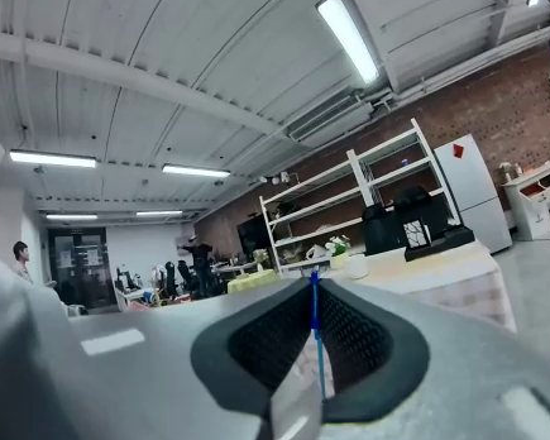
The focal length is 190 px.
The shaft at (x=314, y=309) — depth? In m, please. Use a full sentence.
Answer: The shaft at (x=314, y=309) lies at roughly 0.10 metres from the camera.
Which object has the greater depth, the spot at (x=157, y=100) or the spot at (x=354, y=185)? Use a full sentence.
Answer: When the spot at (x=157, y=100) and the spot at (x=354, y=185) are compared by camera distance, the farther is the spot at (x=354, y=185).
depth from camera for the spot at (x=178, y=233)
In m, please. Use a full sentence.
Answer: From where the picture was taken, the spot at (x=178, y=233) is about 5.92 metres away.
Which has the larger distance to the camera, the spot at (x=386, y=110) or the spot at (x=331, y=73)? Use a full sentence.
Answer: Comparing the spot at (x=331, y=73) and the spot at (x=386, y=110), the more distant object is the spot at (x=386, y=110).
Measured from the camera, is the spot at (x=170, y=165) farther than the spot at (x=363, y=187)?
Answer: yep
